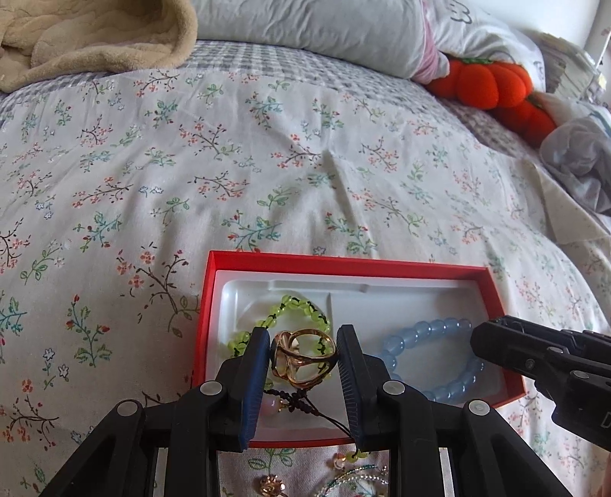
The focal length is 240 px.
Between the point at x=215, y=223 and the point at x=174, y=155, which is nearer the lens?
the point at x=215, y=223
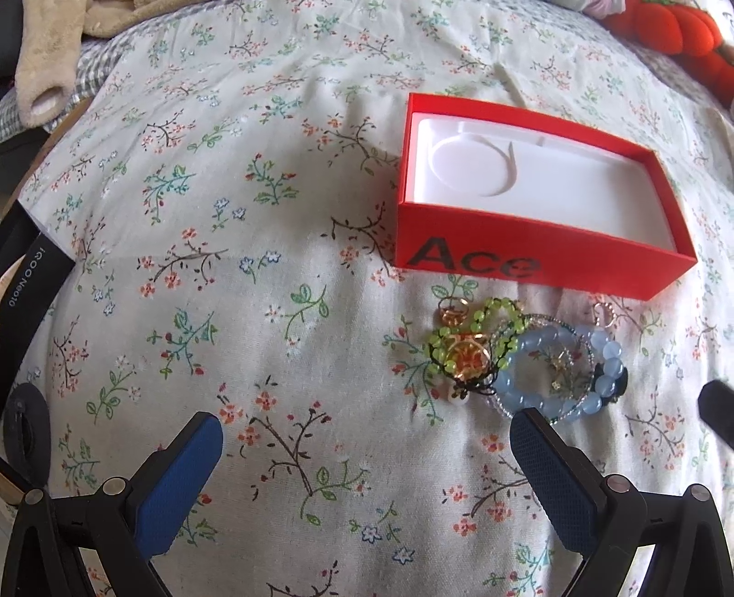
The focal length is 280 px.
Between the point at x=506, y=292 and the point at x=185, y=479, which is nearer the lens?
the point at x=185, y=479
